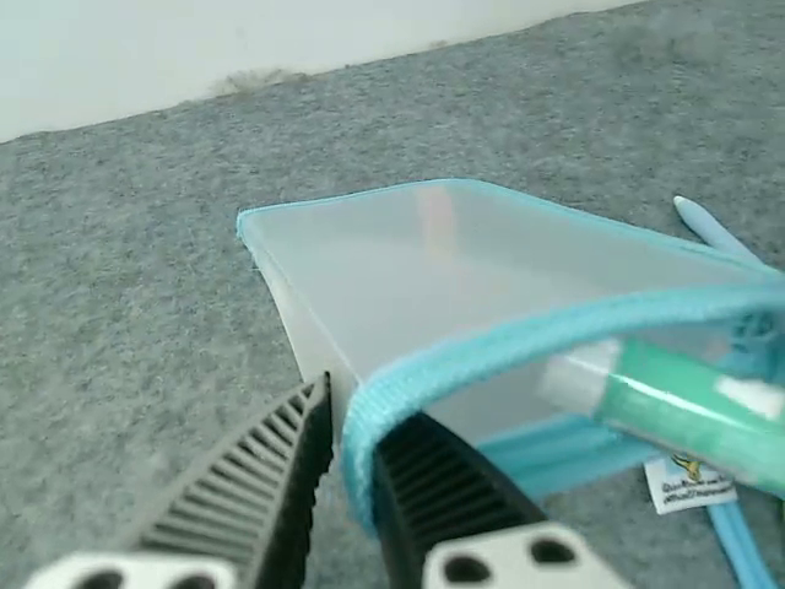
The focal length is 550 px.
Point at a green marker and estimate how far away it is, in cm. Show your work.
Pixel: (655, 393)
Opposite edges: (660, 444), (689, 357)
Apparent span = sqrt((689 - 660)^2 + (444 - 357)^2) = 92 px
Actual span: about 2.0 cm
Depth = focal length * actual span / apparent span = 550 * 2.0 / 92 = 12.0 cm
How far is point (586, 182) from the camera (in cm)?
27.8
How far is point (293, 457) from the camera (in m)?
0.097
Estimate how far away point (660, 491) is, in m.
0.180
